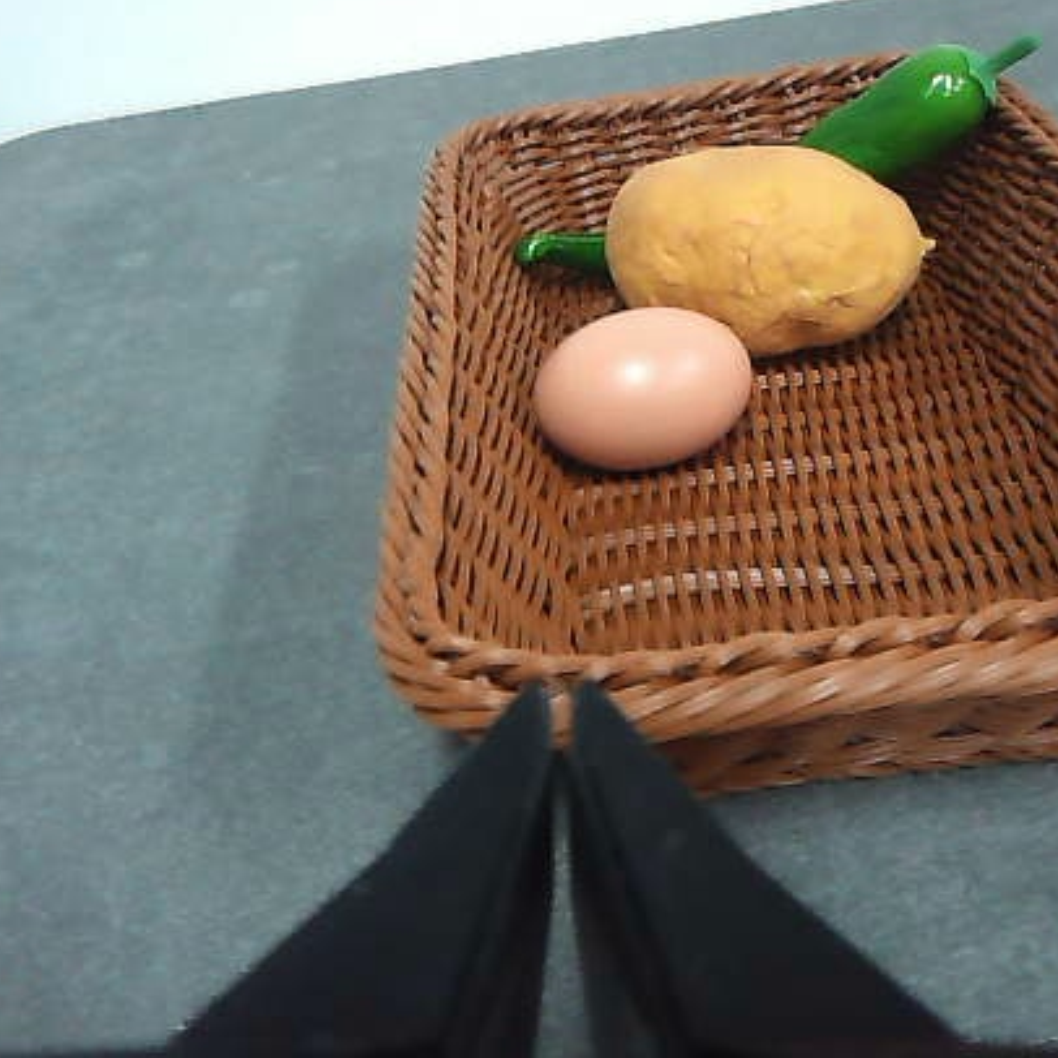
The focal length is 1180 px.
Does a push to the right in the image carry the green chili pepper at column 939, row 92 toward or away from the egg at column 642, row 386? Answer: Away from.
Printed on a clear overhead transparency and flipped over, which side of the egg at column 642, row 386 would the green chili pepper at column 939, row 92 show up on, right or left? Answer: Left.
